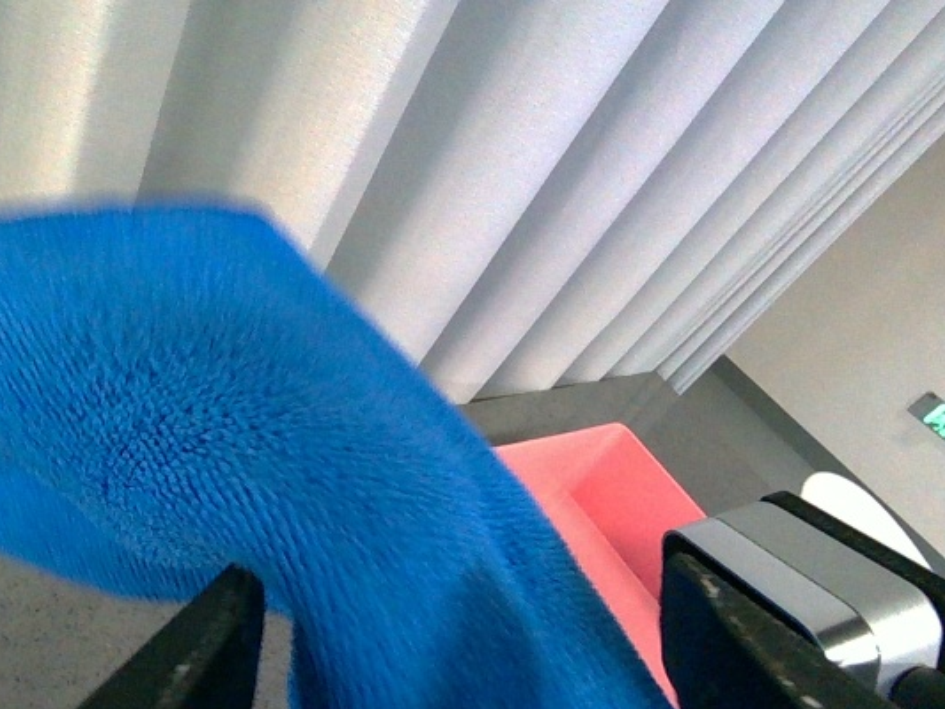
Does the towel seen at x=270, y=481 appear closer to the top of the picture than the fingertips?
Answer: yes
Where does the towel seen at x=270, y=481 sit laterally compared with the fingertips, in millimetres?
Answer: left: 26 millimetres
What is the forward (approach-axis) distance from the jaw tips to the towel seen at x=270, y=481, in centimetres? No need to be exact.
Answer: 1 centimetre
